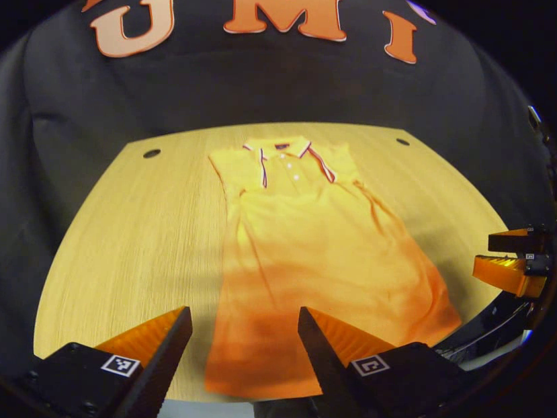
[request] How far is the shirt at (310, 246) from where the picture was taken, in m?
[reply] 0.266 meters.
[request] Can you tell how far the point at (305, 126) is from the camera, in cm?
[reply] 59.6 centimeters.
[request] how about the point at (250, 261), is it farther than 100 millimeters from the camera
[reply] Yes.
